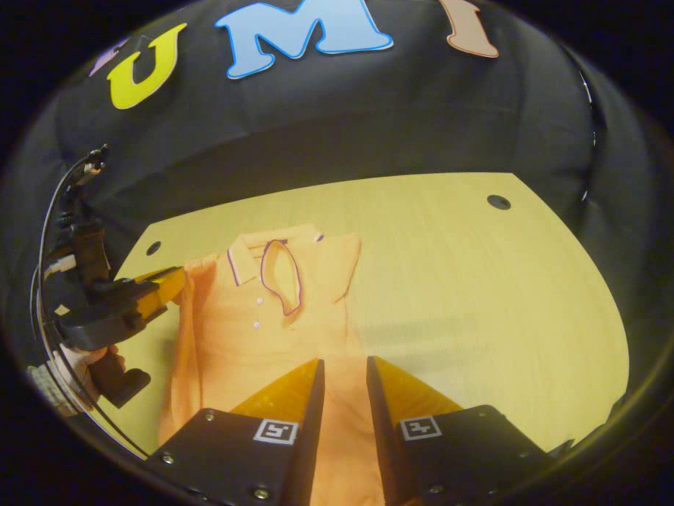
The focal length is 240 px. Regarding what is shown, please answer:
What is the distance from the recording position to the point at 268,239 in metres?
0.422

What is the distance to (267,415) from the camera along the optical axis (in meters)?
0.073

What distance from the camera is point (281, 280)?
0.335 m

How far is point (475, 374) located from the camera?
7.46 inches

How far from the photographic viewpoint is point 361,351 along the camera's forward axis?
242 mm

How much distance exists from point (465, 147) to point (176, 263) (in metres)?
0.750

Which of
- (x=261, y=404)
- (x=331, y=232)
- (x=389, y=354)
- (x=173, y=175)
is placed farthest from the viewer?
(x=173, y=175)

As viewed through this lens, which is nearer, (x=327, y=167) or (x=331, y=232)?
(x=331, y=232)

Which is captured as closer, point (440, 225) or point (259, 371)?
point (259, 371)

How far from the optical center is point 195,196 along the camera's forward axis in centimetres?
57.6

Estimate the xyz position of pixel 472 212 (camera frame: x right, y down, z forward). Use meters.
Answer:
(0.268, -0.094, 0.403)

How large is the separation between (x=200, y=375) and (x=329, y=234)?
0.335 meters

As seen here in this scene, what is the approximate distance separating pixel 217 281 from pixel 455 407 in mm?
384

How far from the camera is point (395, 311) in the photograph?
276 millimetres

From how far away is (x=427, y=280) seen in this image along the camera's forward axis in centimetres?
30.4

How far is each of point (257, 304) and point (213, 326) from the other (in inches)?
3.09

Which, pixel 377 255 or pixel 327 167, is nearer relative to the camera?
pixel 377 255

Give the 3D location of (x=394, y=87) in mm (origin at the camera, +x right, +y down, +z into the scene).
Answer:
(116, -393, 359)

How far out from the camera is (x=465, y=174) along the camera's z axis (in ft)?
1.699

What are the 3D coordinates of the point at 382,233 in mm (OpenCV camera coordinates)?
(79, -39, 396)

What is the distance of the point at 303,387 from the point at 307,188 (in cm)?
54.0

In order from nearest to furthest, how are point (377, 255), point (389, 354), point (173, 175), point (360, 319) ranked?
point (389, 354) < point (360, 319) < point (377, 255) < point (173, 175)

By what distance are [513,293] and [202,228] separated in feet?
2.165
